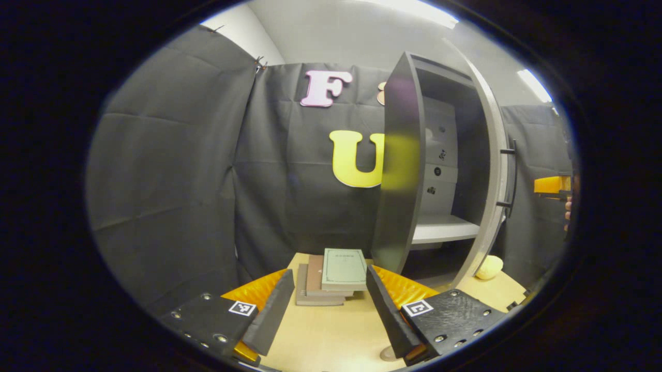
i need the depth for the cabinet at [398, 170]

roughly 490 mm

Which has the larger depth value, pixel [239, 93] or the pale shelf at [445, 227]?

pixel [239, 93]

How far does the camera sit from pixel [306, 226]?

roughly 845 mm

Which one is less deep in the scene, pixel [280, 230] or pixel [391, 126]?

pixel [391, 126]

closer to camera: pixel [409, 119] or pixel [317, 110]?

pixel [409, 119]

